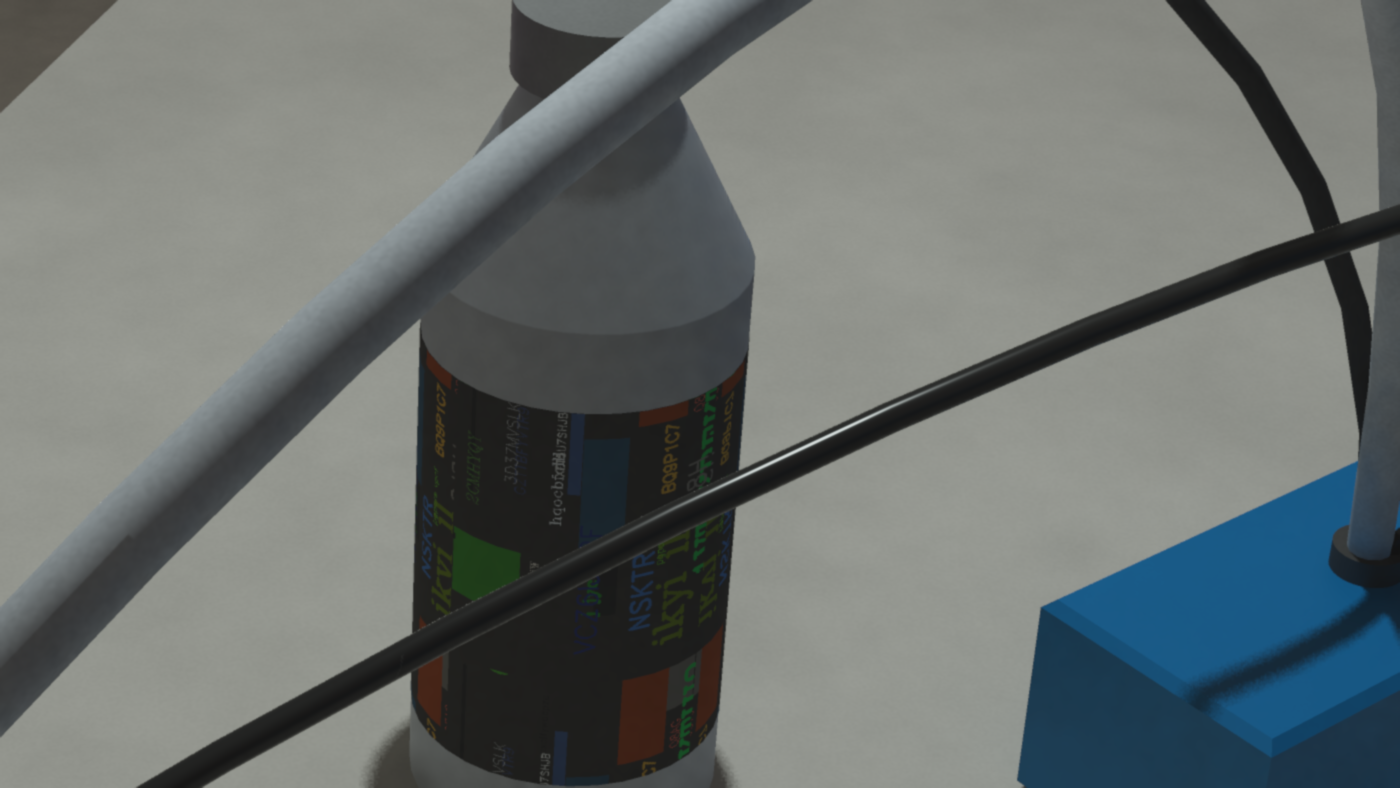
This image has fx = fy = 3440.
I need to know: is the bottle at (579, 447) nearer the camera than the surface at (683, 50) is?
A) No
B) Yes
A
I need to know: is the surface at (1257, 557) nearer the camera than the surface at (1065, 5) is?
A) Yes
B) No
A
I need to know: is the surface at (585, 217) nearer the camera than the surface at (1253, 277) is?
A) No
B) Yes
A
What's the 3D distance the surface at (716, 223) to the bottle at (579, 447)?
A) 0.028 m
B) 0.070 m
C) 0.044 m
C
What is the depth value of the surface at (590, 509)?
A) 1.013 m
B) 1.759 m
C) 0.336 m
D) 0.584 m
D
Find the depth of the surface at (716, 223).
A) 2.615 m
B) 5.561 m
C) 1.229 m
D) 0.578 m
D
